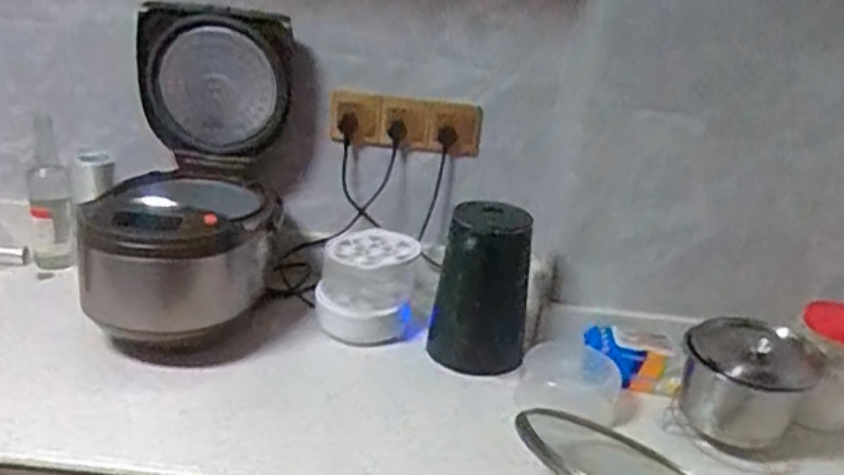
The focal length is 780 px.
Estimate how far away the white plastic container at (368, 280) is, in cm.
127.2
